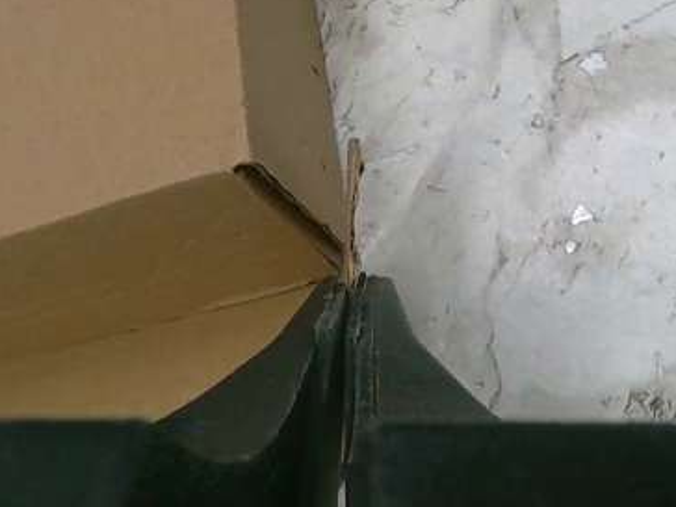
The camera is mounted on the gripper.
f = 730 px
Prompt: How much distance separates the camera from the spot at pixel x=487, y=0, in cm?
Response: 20.6 cm

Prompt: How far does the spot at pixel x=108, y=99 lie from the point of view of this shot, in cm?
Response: 15.7 cm

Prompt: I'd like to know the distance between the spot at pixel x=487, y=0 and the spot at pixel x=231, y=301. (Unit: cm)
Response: 11.3 cm

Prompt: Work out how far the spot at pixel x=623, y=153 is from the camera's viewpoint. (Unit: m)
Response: 0.179 m

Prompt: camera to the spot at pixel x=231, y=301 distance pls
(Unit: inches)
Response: 7.8 in

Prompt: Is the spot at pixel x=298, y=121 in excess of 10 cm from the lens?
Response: yes

